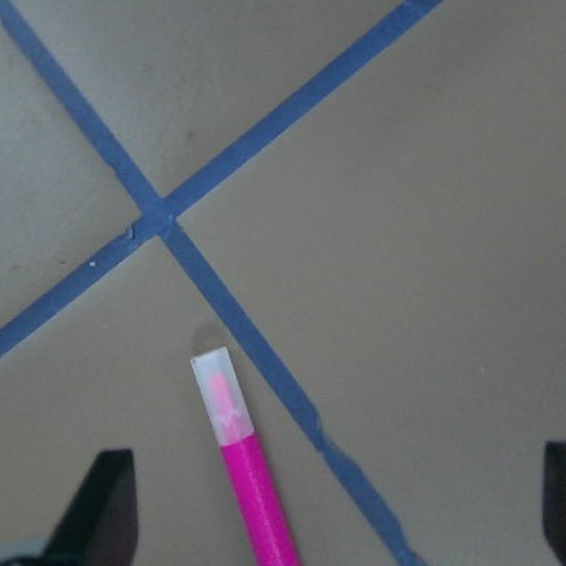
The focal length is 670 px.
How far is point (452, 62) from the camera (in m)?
0.27
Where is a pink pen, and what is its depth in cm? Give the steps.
Pixel: (247, 471)
Endpoints: (226, 467), (264, 455)
Size in pixels = sqrt((264 - 226)^2 + (467 - 455)^2) = 40 px
Physical size ≈ 1.6 cm
Distance from the camera = focal length * physical size / size in pixels = 670 * 1.6 / 40 = 26.8 cm
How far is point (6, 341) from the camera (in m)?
0.29
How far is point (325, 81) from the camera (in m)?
0.28
